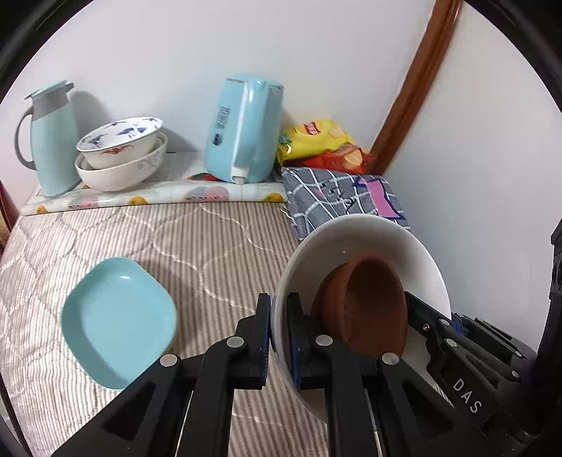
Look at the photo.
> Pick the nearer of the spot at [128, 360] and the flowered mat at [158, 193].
The spot at [128, 360]
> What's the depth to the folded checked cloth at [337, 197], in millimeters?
390 mm
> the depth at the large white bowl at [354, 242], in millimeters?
134 mm
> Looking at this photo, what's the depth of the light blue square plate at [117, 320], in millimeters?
198 mm
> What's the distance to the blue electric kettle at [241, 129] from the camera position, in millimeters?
276 mm
